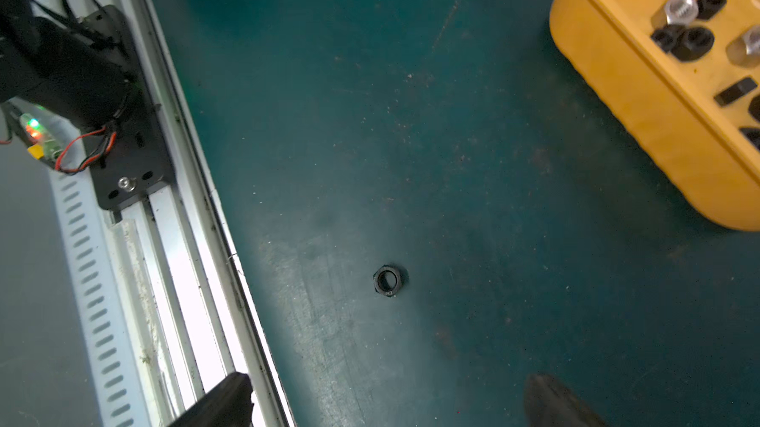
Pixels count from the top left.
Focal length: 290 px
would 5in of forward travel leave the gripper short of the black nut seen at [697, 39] Yep.
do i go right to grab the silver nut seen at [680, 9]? Yep.
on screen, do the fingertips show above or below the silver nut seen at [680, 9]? Below.
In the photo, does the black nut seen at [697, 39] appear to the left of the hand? Nope.
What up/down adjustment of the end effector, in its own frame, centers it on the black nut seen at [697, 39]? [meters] Up 0.113m.
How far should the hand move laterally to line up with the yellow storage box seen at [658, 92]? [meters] Right 0.181m.
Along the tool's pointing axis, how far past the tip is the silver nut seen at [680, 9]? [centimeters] 21.8cm.
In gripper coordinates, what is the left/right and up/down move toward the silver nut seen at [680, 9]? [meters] Right 0.237m / up 0.133m.
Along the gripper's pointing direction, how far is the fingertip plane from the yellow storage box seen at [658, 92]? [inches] 5.7in.
